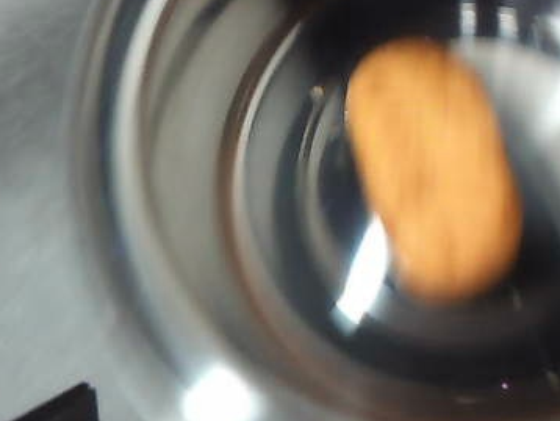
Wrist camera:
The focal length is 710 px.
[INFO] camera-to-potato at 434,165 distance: 235 millimetres
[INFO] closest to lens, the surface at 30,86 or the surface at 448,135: the surface at 448,135
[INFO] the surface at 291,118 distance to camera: 287 millimetres
